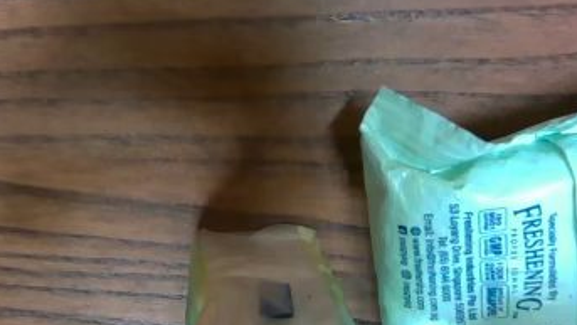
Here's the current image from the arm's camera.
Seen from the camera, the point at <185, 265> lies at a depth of 12.1 centimetres.
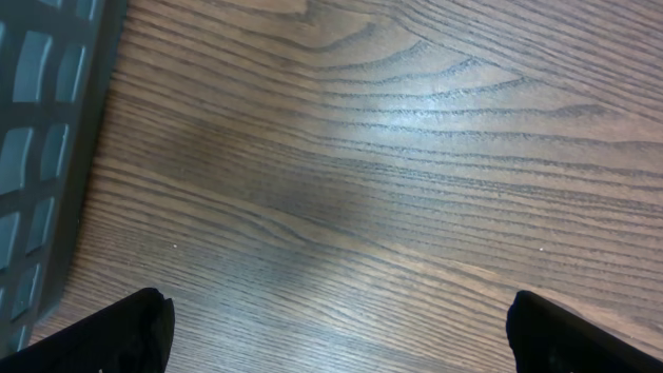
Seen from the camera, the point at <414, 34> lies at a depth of 19.5 centimetres.
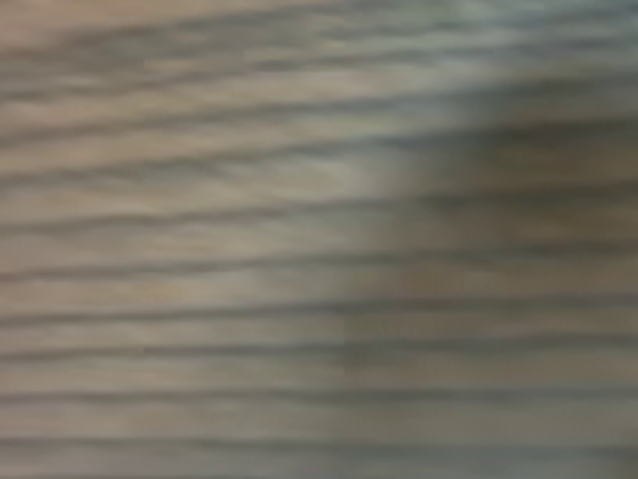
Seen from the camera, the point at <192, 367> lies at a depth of 16.7 centimetres.
